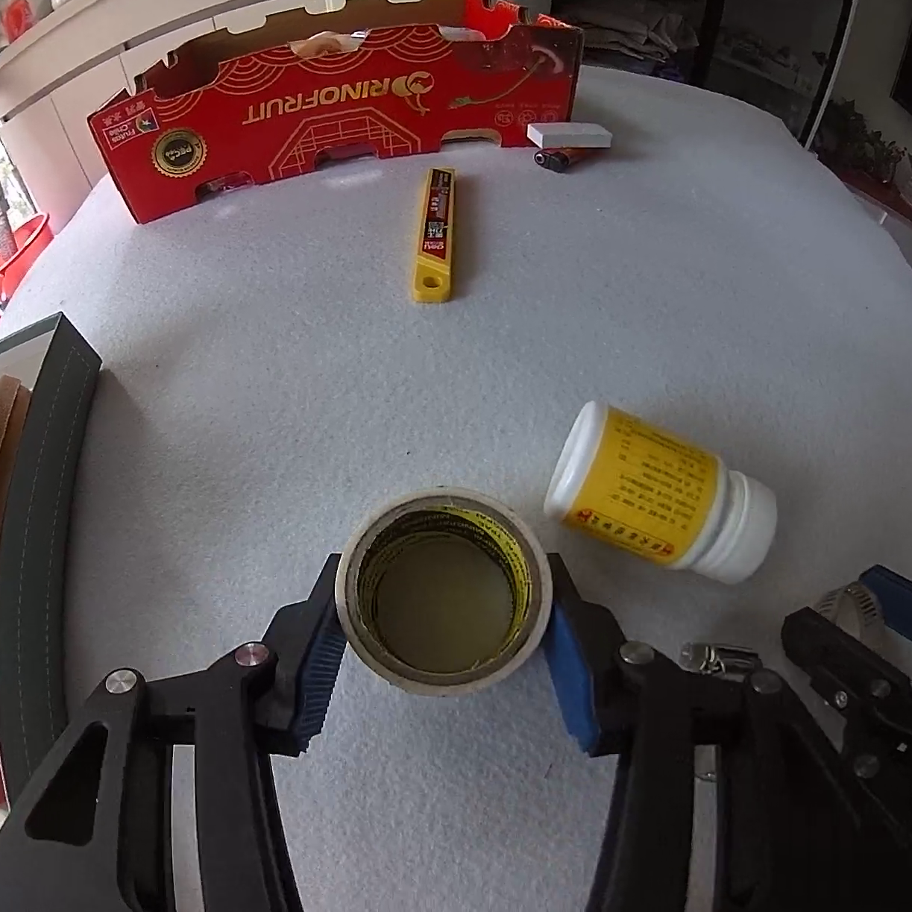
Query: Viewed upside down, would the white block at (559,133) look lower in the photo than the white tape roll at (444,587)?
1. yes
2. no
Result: 1. yes
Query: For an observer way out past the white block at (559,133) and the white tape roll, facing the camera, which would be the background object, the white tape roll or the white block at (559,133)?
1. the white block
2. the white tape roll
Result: 2. the white tape roll
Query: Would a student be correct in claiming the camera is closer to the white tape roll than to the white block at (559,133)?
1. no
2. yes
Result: 2. yes
